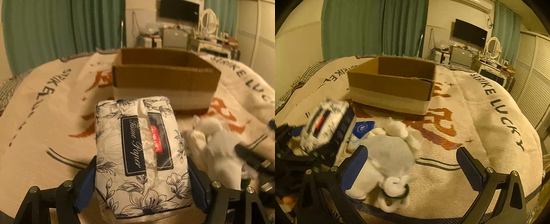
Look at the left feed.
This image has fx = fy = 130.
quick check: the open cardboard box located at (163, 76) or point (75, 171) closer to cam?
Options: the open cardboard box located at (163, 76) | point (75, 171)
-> point (75, 171)
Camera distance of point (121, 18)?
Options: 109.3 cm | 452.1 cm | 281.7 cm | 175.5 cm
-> 175.5 cm
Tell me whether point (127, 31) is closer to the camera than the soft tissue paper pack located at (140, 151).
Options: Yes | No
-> No
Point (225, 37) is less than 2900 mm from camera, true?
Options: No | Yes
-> Yes
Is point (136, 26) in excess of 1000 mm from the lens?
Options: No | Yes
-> Yes
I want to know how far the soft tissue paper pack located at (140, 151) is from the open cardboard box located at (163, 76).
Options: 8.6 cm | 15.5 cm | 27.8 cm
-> 15.5 cm
